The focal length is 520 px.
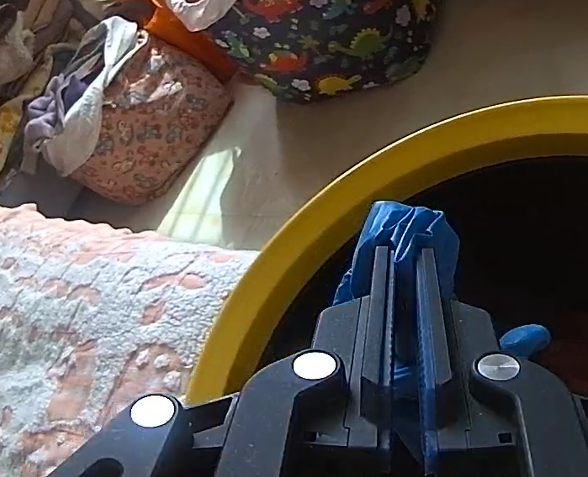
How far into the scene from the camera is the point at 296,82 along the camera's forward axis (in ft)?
3.891

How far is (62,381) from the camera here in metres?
0.349

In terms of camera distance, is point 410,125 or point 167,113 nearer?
point 410,125

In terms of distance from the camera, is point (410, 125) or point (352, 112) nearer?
point (410, 125)

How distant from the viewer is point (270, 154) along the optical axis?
128.2 cm

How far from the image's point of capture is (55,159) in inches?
53.36

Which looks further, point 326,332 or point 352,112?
point 352,112

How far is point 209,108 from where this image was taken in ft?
4.932

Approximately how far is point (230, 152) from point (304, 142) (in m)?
0.265

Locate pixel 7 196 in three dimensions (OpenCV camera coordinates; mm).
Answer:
(-968, -88, 1541)

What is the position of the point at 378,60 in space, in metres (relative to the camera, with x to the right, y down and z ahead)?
(0.183, -0.392, 1.082)

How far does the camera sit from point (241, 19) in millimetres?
1039

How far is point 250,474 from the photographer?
6.3 cm

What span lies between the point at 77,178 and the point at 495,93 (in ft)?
3.873

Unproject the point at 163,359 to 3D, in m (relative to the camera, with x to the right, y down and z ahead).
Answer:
(-0.080, 0.074, 0.299)

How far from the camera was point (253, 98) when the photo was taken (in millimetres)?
1493

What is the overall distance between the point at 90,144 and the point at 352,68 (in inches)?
28.97

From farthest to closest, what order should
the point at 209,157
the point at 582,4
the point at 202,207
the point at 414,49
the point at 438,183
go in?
the point at 209,157
the point at 202,207
the point at 414,49
the point at 582,4
the point at 438,183

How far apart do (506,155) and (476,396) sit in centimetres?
16.8

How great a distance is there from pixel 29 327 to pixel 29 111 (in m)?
1.230

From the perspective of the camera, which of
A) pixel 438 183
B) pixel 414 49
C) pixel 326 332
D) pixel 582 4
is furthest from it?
pixel 414 49

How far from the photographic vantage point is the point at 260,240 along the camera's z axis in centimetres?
112.7

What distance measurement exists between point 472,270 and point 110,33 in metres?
1.415
